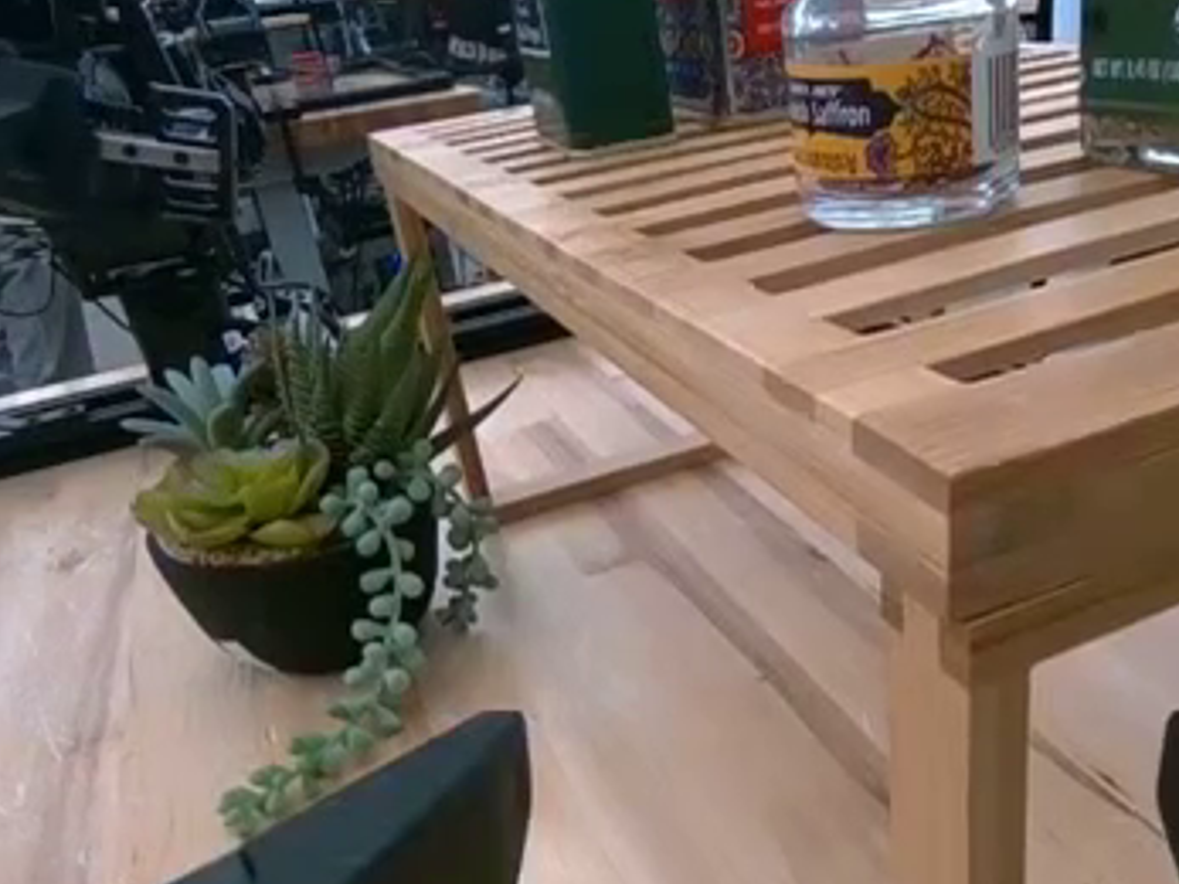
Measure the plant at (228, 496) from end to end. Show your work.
True span ≈ 5.8 cm
Edge pixels: (137, 499), (317, 494)
Span in the image = √((317 − 137)² + (499 − 494)²) = 180 px
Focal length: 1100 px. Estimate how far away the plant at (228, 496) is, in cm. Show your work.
Distance from the camera = focal length × true span / span in the image = 1100 × 5.8 / 180 = 35.4 cm
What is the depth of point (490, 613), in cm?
42.4
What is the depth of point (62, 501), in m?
0.57
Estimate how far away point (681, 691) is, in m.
0.37
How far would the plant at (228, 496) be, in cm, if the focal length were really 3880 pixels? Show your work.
Distance from the camera = focal length × true span / span in the image = 3880 × 5.8 / 180 = 125.0 cm
